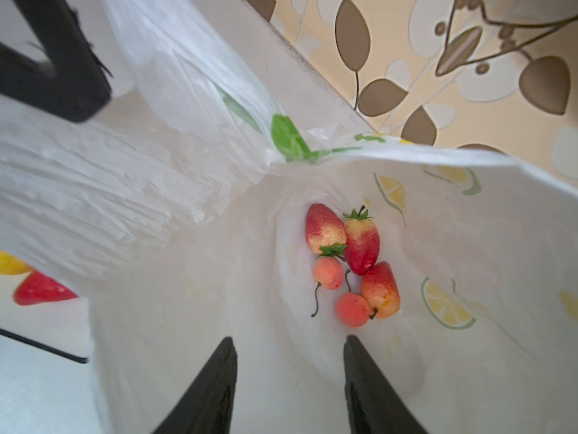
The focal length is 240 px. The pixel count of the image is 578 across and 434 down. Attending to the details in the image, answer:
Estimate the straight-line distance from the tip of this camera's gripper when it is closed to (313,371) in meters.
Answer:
0.220

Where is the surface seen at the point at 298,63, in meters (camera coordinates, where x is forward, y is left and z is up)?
(0.507, -0.022, 0.303)

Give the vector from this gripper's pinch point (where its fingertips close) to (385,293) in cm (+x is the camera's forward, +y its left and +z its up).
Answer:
(19.9, -11.7, -3.7)

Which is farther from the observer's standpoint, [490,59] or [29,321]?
[490,59]

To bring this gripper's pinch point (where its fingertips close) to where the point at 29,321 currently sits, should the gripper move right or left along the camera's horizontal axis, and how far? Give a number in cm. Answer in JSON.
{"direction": "left", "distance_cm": 22.0}

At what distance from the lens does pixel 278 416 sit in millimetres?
253

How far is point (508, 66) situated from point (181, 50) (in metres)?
0.490

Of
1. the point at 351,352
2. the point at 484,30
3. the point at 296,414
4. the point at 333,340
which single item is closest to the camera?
the point at 351,352

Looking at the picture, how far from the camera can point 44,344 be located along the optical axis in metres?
0.206

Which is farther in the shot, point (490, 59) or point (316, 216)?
point (490, 59)

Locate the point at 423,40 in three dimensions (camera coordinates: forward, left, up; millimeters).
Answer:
(403, -228, 279)

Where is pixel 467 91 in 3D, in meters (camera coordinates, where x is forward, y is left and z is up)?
(0.403, -0.300, 0.198)

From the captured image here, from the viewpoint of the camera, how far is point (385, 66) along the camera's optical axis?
1.510 ft

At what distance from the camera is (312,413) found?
26.4cm

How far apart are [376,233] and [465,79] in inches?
11.80

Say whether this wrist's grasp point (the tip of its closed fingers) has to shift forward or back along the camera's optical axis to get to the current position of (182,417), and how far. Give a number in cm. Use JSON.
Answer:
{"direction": "back", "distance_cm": 3.5}

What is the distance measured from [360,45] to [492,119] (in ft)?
0.869

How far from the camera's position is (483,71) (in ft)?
1.234

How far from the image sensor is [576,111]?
0.338 m

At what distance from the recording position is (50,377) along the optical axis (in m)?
0.208

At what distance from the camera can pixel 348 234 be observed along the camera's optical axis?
321mm

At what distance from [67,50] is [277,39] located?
54.8 centimetres

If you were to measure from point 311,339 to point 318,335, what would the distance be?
0.034ft

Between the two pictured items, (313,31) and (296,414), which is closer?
(296,414)

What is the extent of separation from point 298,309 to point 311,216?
112 mm

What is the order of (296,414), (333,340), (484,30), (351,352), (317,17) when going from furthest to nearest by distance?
(317,17) > (484,30) > (333,340) > (296,414) > (351,352)

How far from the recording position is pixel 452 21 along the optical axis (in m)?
0.368
